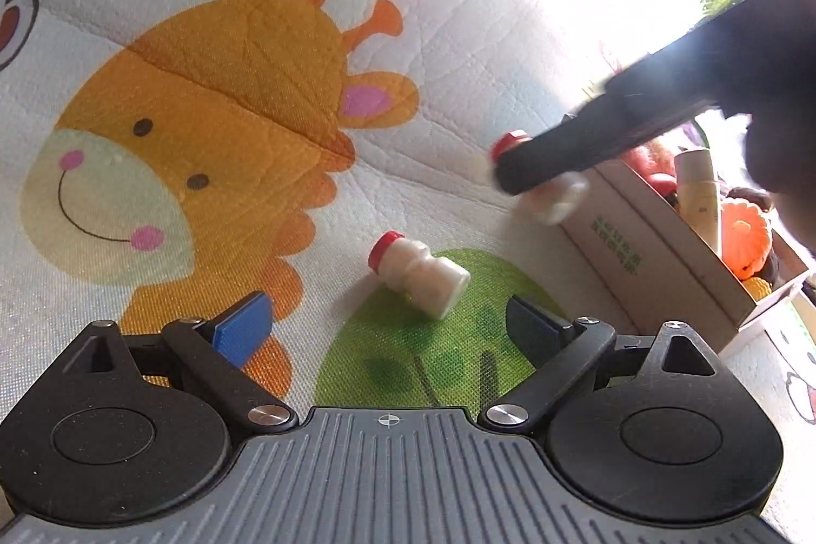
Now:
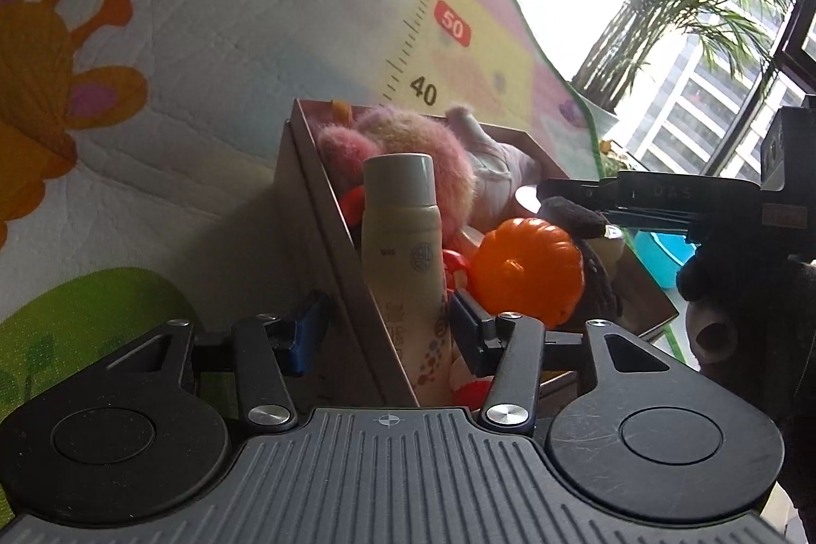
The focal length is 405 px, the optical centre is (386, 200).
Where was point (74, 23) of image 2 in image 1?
[345, 25]
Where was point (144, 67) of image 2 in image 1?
[416, 76]
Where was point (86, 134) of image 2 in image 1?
[361, 133]
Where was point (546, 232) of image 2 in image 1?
[746, 208]
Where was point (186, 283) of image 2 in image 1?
[514, 261]
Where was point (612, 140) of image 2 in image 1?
hidden
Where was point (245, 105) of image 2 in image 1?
[496, 119]
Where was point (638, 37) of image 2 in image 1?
hidden
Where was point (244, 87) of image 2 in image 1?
[495, 104]
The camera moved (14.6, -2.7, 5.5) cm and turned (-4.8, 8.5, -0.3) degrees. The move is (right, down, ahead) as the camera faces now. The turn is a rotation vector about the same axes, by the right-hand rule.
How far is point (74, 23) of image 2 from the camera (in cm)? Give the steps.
Match in image 1: (345, 25)
Lens distortion: too large to triangulate
Depth by eye ≈ 19.5 cm
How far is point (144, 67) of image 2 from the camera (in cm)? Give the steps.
Match in image 1: (416, 76)
Lens distortion: too large to triangulate
Depth by eye ≈ 23.1 cm
